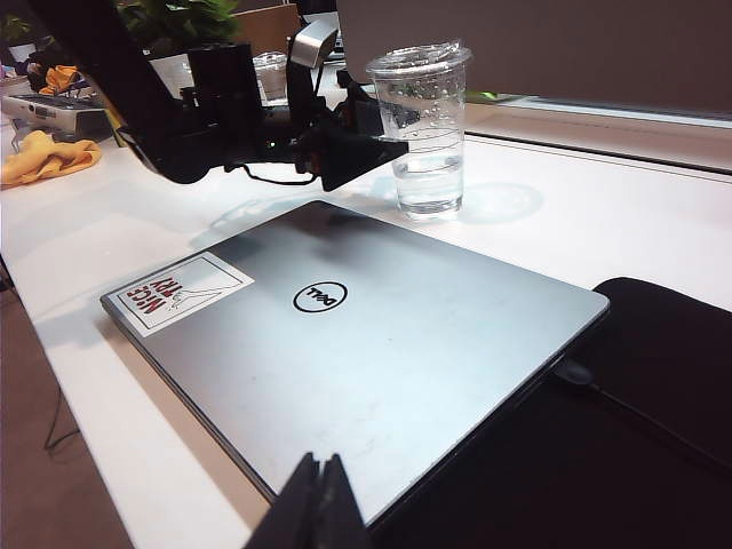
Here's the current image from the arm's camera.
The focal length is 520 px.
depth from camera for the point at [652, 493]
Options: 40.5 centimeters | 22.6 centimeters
22.6 centimeters
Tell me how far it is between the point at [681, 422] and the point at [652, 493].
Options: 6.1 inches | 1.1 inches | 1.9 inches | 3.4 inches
1.9 inches
